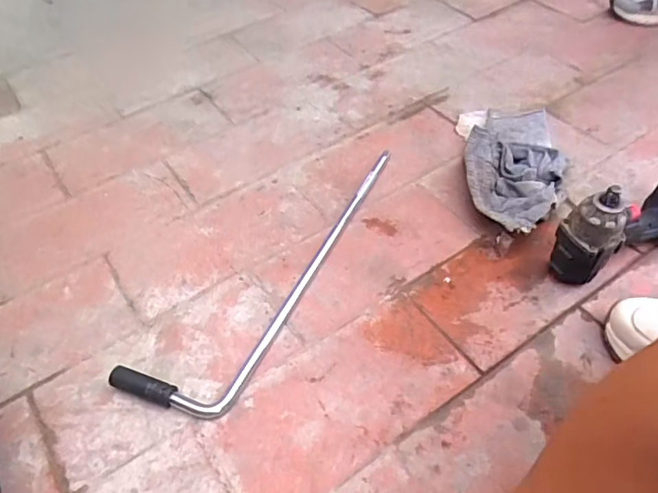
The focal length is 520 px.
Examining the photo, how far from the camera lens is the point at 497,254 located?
718 millimetres

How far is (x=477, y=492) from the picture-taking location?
1.731 ft

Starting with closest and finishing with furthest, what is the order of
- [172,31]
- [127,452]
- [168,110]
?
[127,452], [168,110], [172,31]

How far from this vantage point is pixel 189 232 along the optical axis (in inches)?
29.85

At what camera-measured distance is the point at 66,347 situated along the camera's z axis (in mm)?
651

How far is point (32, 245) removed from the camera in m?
0.76

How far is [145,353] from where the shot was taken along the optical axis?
2.094 feet

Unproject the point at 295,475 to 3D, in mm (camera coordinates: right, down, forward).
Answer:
(-35, 239, 539)

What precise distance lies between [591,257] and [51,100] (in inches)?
37.53

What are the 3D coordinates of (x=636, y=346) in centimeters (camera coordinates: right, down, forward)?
(35.2, 11.4, 59.1)

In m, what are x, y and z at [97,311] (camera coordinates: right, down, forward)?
(-0.306, 0.086, 0.683)

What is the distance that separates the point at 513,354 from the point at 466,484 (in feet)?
0.55

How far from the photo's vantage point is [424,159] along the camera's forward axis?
0.84 metres

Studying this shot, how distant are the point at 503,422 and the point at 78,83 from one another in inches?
36.81

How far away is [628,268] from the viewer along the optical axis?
2.318ft

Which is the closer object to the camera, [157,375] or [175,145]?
[157,375]

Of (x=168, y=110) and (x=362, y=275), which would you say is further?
(x=168, y=110)

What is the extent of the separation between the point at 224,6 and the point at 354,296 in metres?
0.79

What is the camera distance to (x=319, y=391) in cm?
60.0

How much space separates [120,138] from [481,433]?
741mm

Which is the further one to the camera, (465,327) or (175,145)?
(175,145)

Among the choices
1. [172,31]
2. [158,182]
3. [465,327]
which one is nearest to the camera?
[465,327]

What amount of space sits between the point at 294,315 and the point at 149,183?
353 mm
